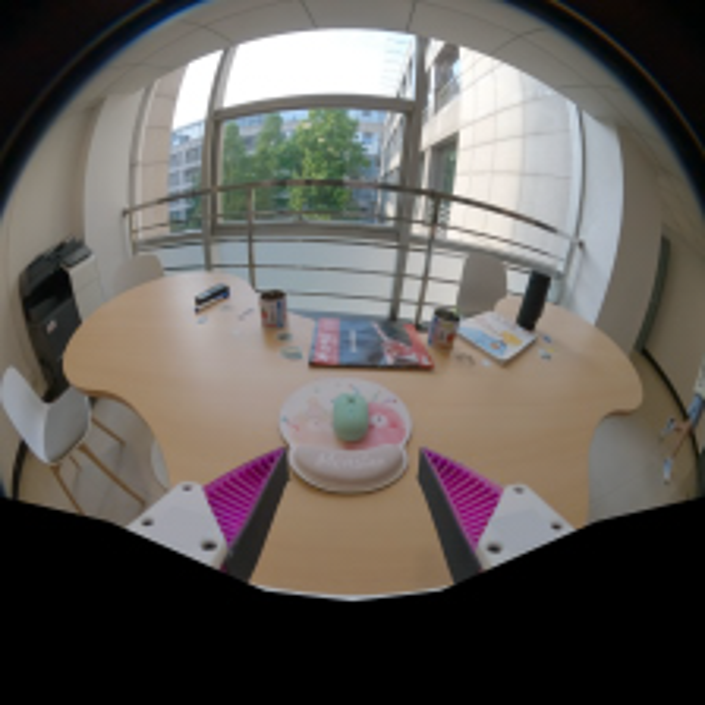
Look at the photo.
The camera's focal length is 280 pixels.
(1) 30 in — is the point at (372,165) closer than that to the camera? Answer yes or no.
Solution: No
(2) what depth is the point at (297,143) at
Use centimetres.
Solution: Close to 147.3 cm.
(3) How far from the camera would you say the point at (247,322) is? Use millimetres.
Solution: The depth is 731 mm.
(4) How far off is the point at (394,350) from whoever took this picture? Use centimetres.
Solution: Its depth is about 65.0 cm.
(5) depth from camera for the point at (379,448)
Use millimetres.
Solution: Depth: 409 mm.
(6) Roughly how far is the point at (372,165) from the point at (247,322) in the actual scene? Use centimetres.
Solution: Approximately 151.2 cm.
